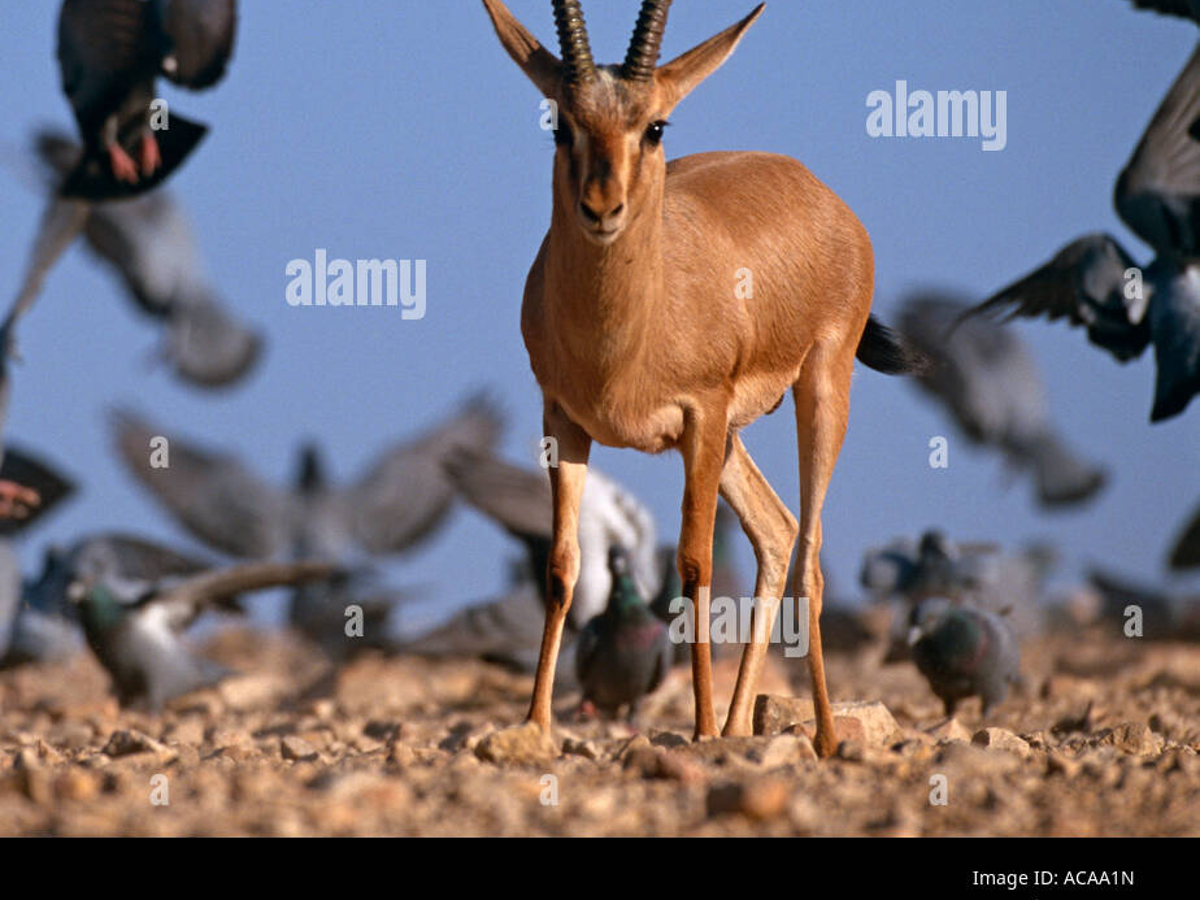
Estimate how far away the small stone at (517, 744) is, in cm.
656.6
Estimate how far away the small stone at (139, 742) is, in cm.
706.2
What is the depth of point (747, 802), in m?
5.184
